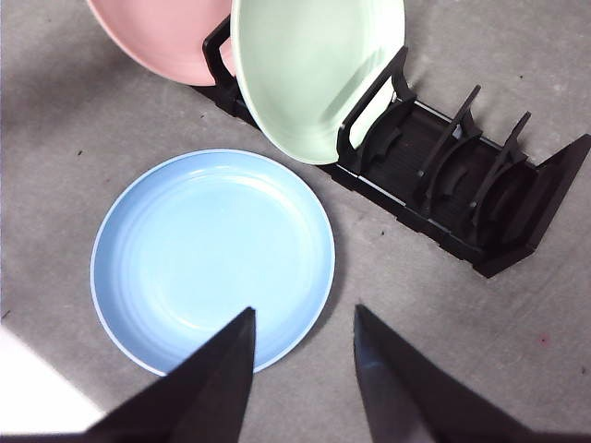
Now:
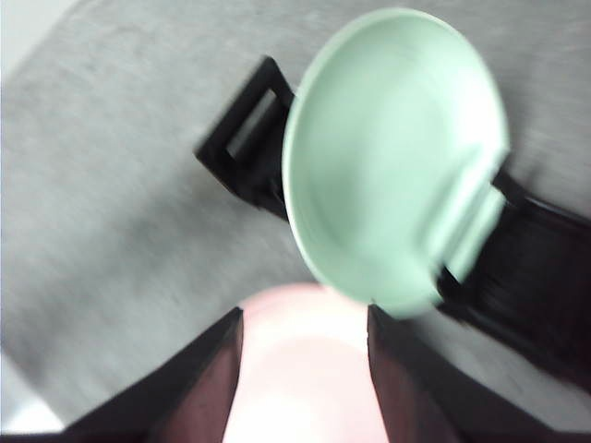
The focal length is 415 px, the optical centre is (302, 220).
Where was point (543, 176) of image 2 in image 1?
[423, 88]
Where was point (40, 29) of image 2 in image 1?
out of view
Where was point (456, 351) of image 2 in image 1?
[345, 210]
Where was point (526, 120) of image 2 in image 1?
[418, 46]
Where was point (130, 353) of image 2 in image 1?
[26, 200]
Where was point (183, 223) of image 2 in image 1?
[94, 85]
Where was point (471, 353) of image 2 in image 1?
[356, 212]
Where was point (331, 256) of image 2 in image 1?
[261, 99]
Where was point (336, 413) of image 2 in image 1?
[242, 253]
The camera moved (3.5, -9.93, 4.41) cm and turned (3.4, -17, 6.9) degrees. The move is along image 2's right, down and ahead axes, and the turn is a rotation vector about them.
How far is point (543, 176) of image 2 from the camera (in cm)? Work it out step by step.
Match in image 1: (423, 88)
Lens distortion: small
Corrected for the turn = (423, 88) rotated by (-3.4, 17, -6.9) degrees = (551, 75)
Shift in y = 75 − 176 = -101 px
Pixels from centre = 75 − 220 = -145 px
Depth = (focal length × move down − pixels from centre × move ahead) / shift = (415 × (-9.93) − (-145) × 4.41) / (-101) = (-4120.95 − (-639.45)) / (-101) = -3481.5 / (-101) = 34.5 cm
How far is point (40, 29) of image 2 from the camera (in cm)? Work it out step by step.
Match in image 1: out of view, so can't triangulate
Estimated depth ≈ 68.3 cm
